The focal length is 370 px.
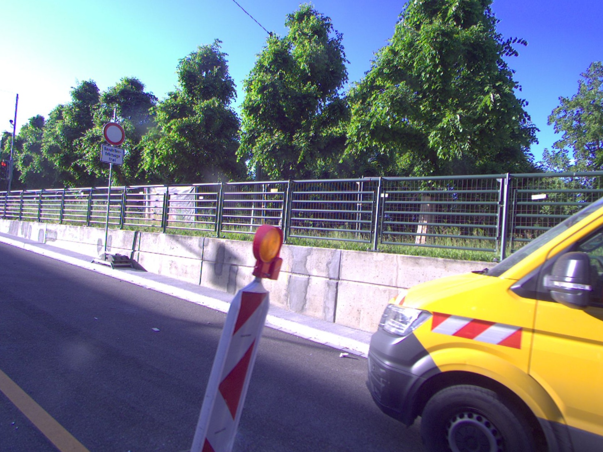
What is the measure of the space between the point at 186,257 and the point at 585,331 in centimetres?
780

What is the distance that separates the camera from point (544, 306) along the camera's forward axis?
2260 millimetres

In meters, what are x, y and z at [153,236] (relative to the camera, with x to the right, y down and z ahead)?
(-3.73, 0.26, 9.44)

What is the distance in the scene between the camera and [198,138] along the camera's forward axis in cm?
1874

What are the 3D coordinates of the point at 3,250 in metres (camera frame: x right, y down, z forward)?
(-9.19, 0.74, 11.62)

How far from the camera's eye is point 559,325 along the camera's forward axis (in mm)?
2181

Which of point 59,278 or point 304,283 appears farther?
point 59,278

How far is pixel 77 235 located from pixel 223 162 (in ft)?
35.0

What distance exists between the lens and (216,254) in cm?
809

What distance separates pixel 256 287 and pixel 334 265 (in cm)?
182

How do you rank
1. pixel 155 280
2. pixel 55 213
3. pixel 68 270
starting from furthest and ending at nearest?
pixel 55 213 → pixel 68 270 → pixel 155 280

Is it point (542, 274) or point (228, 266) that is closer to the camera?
point (542, 274)

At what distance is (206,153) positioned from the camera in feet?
62.4

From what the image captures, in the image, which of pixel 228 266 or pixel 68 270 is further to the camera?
pixel 68 270

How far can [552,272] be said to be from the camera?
2.26 meters

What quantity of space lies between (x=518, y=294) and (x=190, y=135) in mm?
18164

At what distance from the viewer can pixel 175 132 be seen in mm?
18238

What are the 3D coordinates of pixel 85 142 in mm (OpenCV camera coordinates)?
(-13623, -5037, 23882)

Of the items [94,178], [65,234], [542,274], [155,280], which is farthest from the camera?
[94,178]

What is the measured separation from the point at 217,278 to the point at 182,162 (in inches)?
539

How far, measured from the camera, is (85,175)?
90.2 ft

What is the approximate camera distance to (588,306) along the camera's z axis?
6.45 feet

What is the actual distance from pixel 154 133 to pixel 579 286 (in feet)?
69.2
